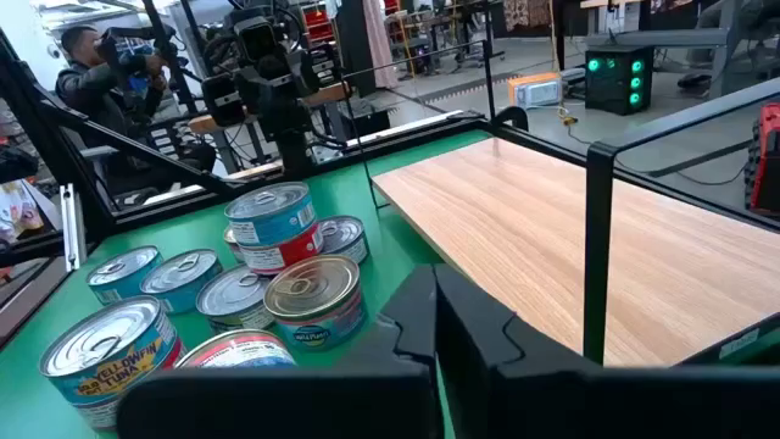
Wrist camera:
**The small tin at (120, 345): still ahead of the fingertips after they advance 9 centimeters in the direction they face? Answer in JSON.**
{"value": true}

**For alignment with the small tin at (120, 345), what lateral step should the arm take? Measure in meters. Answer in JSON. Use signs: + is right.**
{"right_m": -0.213}

